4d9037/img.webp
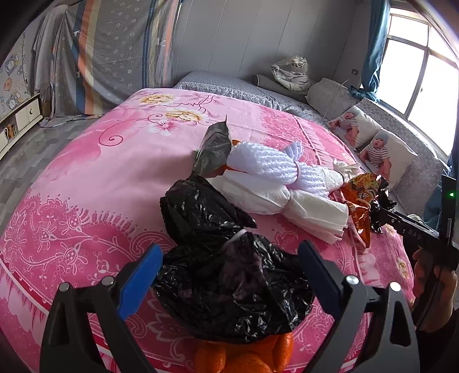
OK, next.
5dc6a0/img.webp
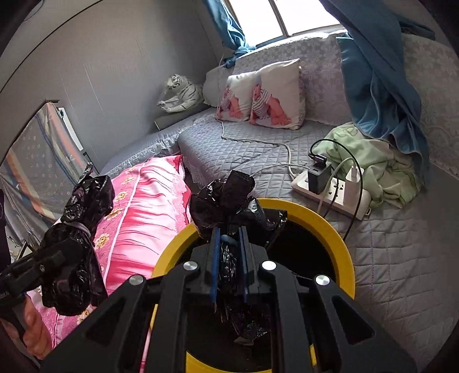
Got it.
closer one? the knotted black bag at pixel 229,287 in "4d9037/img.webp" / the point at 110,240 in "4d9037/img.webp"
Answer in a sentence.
The knotted black bag at pixel 229,287 in "4d9037/img.webp" is closest.
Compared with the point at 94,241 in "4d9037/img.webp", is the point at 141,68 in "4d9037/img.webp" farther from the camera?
yes
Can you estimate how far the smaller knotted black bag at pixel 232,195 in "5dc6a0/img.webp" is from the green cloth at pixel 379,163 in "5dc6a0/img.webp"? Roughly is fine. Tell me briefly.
Somewhere around 410 millimetres.
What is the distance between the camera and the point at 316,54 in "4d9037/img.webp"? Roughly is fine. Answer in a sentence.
I'd say 1639 millimetres.
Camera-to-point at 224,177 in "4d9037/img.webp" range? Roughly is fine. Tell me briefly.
Maybe 172 millimetres.
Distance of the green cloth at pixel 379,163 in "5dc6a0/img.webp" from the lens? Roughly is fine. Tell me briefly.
Depth: 311 millimetres.
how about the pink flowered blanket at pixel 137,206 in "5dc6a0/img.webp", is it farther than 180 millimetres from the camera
yes
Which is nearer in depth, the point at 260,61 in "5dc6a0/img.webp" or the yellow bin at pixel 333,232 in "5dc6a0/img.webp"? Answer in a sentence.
The yellow bin at pixel 333,232 in "5dc6a0/img.webp" is nearer the lens.
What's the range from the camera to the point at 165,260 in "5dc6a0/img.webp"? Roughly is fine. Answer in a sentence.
I'd estimate 245 millimetres.
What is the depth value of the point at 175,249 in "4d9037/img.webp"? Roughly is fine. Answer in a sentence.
It's roughly 120 millimetres from the lens.
